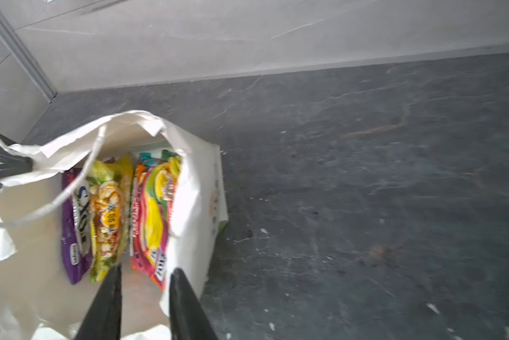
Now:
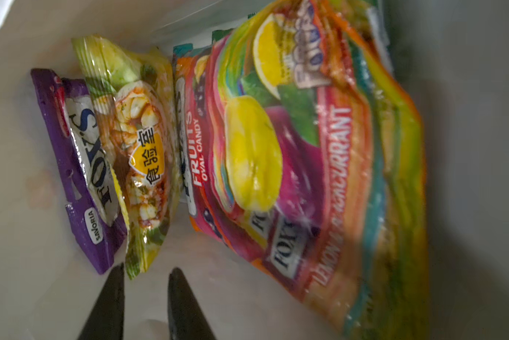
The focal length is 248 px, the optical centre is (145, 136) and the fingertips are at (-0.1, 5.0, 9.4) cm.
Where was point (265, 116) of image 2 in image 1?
[157, 208]
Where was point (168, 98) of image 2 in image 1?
[126, 188]
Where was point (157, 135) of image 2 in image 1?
[117, 207]
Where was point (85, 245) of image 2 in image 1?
[67, 265]
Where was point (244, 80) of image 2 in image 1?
[154, 188]
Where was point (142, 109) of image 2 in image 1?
[111, 194]
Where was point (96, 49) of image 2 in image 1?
[95, 165]
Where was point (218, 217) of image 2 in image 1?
[140, 254]
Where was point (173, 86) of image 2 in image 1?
[130, 181]
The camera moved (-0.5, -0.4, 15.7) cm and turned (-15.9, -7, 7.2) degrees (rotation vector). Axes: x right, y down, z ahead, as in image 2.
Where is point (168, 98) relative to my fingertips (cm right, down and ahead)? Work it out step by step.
In image 1: (126, 188)
Lens distortion: small, but non-square pixels can throw off triangulation
Depth ~ 15.8 cm
Right of the camera ~ 1.4 cm
Down from the camera ~ -2.2 cm
Offset = (right, down, depth) - fingertips = (1.4, -2.2, 15.8) - (-0.1, 5.0, 9.4) = (1.5, -7.2, 6.4) cm
Between the fingers? no
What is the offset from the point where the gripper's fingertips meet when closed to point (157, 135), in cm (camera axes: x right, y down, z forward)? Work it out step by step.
In image 1: (117, 207)
Lens distortion: small
Without the rotation = (117, 207) rotated by (15.9, 7, -7.2) degrees = (153, 137)
Shift in x = 153 - 157 = -4 px, too small to triangulate
Depth ~ 14.1 cm
Right of the camera = (x - centre x) * depth / focal length = (157 - 145) * 14.1 / 248 = 0.7 cm
Down from the camera = (y - centre y) * depth / focal length = (135 - 136) * 14.1 / 248 = -0.1 cm
Offset = (right, down, depth) - fingertips = (0.7, -0.1, 14.1) - (-0.1, 5.0, 9.4) = (0.8, -5.1, 4.7) cm
Between the fingers? no
